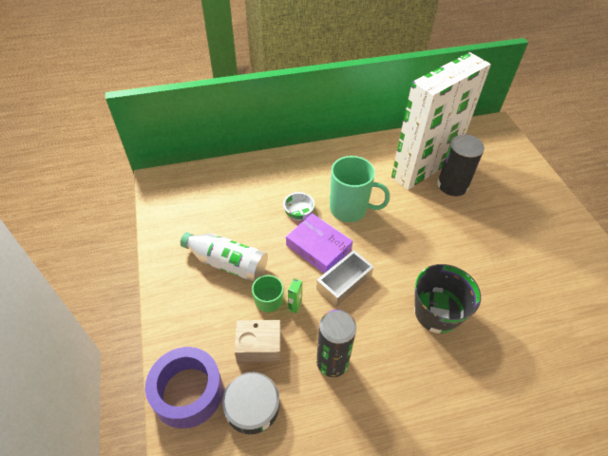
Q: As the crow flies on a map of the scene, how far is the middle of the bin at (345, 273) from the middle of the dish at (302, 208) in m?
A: 0.197
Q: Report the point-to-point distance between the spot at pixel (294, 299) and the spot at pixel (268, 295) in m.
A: 0.071
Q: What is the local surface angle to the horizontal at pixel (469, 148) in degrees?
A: 1
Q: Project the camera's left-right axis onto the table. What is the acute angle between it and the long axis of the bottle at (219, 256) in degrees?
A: 23
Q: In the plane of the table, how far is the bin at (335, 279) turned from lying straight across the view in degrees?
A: 44
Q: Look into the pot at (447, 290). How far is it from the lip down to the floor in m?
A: 0.067
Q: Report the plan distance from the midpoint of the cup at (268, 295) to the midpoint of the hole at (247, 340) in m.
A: 0.102
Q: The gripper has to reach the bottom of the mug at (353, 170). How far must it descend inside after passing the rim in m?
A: 0.100
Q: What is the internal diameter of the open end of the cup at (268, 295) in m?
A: 0.050
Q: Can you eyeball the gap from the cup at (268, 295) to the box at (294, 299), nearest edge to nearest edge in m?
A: 0.014
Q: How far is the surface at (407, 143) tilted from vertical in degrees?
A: 0
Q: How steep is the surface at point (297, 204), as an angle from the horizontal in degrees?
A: 2
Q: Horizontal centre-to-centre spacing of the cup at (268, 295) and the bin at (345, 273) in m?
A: 0.144
